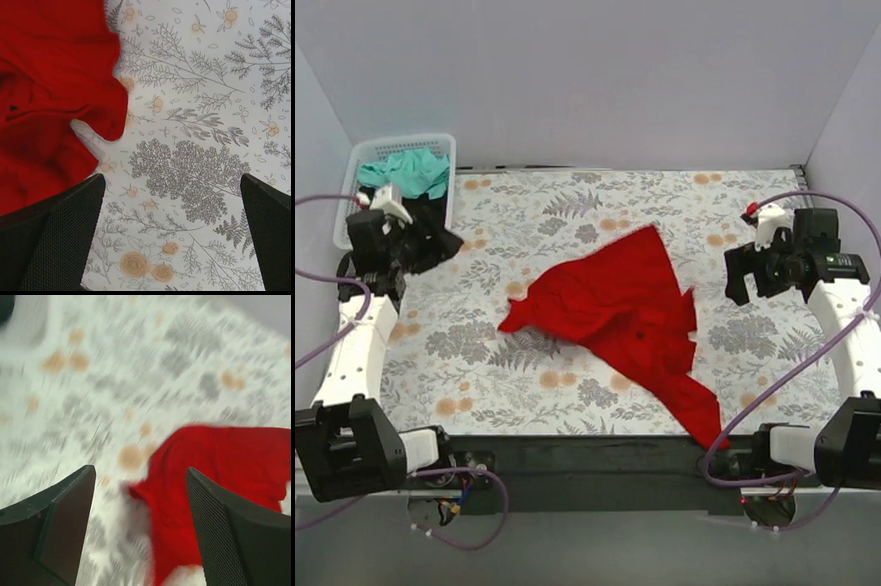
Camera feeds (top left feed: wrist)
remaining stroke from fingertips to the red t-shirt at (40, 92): 6 inches
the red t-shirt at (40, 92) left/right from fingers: left 6 inches
